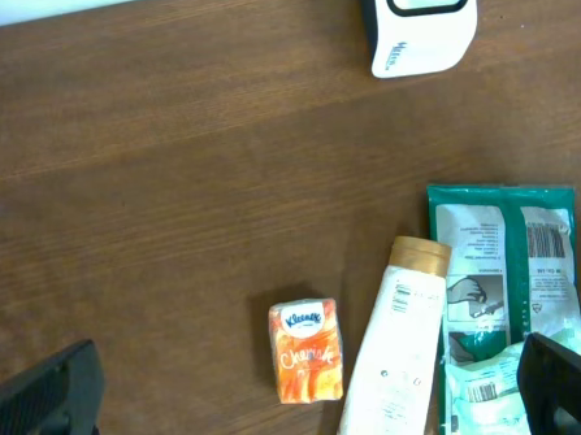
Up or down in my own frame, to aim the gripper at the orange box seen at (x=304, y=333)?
down
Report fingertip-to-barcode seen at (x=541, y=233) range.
349 millimeters
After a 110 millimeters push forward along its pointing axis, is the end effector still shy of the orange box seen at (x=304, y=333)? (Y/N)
Y
